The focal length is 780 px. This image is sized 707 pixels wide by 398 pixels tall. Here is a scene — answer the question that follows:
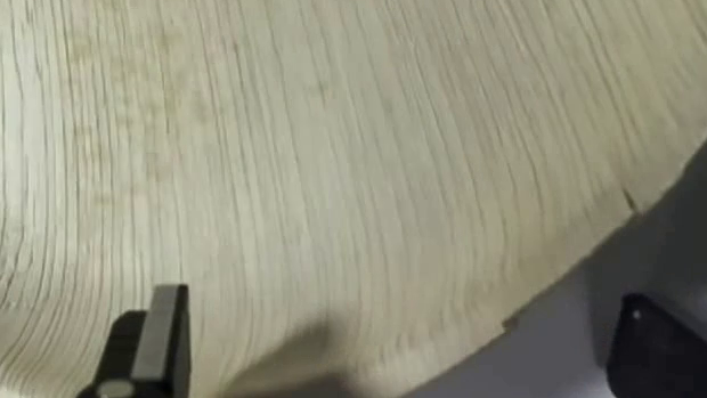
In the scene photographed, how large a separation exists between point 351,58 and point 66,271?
9.0cm

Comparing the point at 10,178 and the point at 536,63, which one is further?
the point at 10,178

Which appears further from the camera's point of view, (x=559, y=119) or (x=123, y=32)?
(x=123, y=32)

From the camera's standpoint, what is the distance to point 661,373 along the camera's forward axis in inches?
5.74

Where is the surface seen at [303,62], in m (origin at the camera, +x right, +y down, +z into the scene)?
(-0.012, -0.033, 0.189)

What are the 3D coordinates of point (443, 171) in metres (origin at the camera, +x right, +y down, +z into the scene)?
(0.018, -0.006, 0.169)

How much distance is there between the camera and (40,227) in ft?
0.654

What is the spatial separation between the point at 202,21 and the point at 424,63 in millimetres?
61

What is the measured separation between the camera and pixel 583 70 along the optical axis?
16.0 cm

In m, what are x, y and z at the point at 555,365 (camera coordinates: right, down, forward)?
(0.041, 0.035, 0.168)

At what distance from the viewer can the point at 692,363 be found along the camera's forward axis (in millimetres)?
138

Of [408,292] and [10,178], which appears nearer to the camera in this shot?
[408,292]

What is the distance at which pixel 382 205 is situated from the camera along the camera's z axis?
0.173 m

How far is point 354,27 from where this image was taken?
0.186 m

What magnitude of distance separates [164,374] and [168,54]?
0.107 metres

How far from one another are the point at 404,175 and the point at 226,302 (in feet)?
0.166

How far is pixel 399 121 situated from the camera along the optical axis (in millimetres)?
177

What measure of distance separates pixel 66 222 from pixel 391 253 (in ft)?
0.292

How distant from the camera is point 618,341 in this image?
0.523 ft

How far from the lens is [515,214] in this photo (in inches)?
6.19

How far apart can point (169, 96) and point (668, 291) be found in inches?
4.85
